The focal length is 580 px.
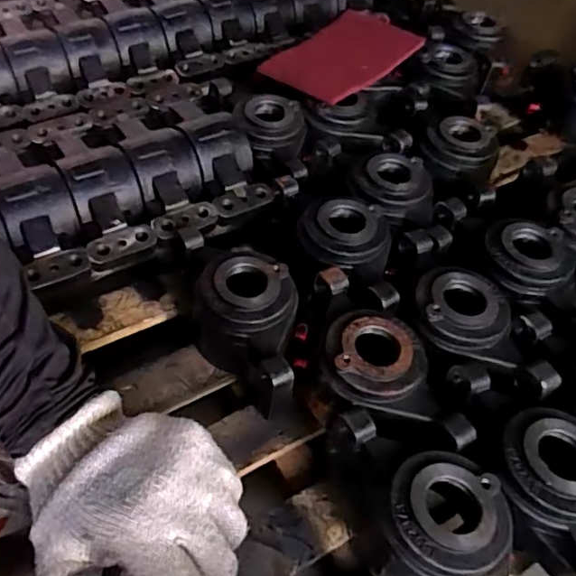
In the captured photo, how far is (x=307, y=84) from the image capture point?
2.775ft

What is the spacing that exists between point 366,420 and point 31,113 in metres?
0.649

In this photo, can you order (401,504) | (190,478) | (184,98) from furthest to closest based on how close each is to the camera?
(184,98)
(401,504)
(190,478)

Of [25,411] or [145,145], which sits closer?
[25,411]

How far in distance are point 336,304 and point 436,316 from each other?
0.102 m

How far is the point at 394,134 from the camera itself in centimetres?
83.8

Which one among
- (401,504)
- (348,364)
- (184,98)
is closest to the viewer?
(401,504)

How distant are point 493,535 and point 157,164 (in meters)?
0.525

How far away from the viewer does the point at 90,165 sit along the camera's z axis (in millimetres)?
674

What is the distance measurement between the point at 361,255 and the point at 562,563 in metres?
0.338

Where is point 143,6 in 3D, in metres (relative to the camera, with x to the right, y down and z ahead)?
(-0.248, -0.477, 0.946)

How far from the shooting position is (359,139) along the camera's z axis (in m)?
0.840

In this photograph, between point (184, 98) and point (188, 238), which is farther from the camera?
point (184, 98)

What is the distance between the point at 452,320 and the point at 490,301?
0.171ft

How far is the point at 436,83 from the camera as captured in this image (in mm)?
926

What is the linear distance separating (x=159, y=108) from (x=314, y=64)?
0.830 ft

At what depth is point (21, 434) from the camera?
301mm

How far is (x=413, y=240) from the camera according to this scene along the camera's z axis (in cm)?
70.6

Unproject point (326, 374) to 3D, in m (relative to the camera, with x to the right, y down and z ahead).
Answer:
(0.034, 0.084, 0.570)

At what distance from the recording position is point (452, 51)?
0.993 metres

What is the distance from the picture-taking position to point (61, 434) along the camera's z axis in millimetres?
311

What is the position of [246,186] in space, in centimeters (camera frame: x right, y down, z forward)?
(-5.6, -13.1, 73.7)

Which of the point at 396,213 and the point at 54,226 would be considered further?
the point at 396,213
